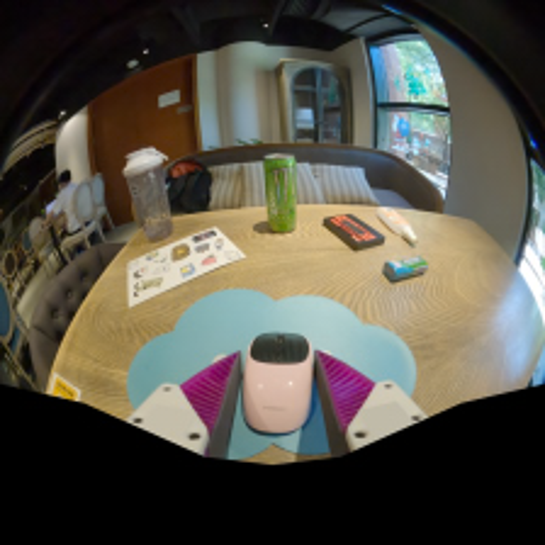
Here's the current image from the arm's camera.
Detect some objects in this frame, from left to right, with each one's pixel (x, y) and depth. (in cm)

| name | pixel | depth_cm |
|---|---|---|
| clear plastic shaker bottle | [144, 176] | 33.9 |
| white sticker sheet | [169, 266] | 35.2 |
| black backpack | [188, 193] | 110.8 |
| blue cloud-shaped placemat | [225, 322] | 24.7 |
| striped cushion | [227, 186] | 121.2 |
| striped cushion | [254, 190] | 109.1 |
| green drink can | [281, 171] | 34.3 |
| striped cushion | [339, 186] | 109.3 |
| black and red box | [354, 232] | 38.1 |
| brown sofa | [392, 181] | 120.5 |
| blue green small pack | [407, 268] | 28.2 |

